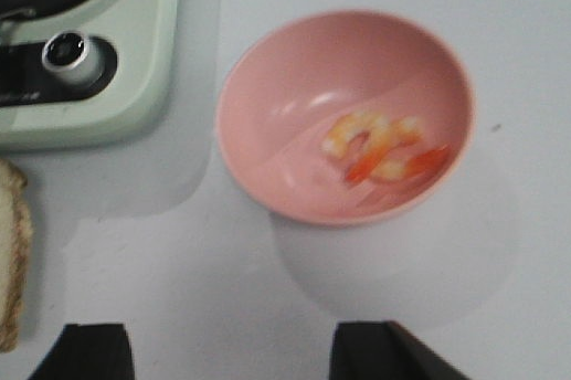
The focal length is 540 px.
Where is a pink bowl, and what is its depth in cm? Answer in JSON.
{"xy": [330, 64], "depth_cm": 33.4}
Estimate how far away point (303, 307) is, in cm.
31.5
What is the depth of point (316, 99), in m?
0.34
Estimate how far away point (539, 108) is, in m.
0.32
